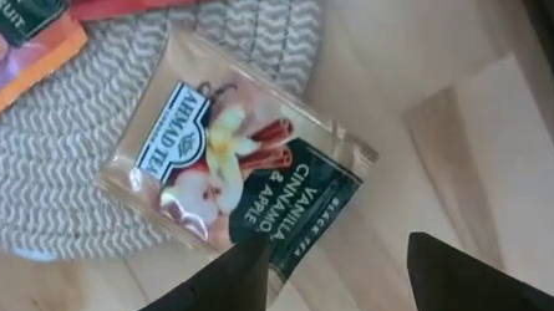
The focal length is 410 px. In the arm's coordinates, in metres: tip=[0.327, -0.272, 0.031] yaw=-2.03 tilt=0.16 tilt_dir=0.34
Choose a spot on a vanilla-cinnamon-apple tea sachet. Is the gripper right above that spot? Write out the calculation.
Vanilla-cinnamon-apple tea sachet: at (234, 164)
Spot straight below the gripper: (341, 213)
Gap right in the picture ≈ -0.034 m
Gap up in the picture ≈ 0.015 m
Picture right, in the arm's axes = (cos(yaw), sin(yaw)) = (cos(-2.03), sin(-2.03)) = (-0.443, -0.896)
Picture up, in the arm's axes = (-sin(yaw), cos(yaw)) = (0.896, -0.443)
Move = gap right * picture right + gap up * picture up = -0.034 * (-0.443, -0.896) + 0.015 * (0.896, -0.443) = (0.029, 0.024) m
Goal = tip + move = (0.327, -0.272) + (0.029, 0.024) = (0.356, -0.248) m
Length of the move = sqrt(0.029^2 + 0.024^2) = 0.038 m
Lined up (within 0.02 m)? 0.038 >= 0.02, so no
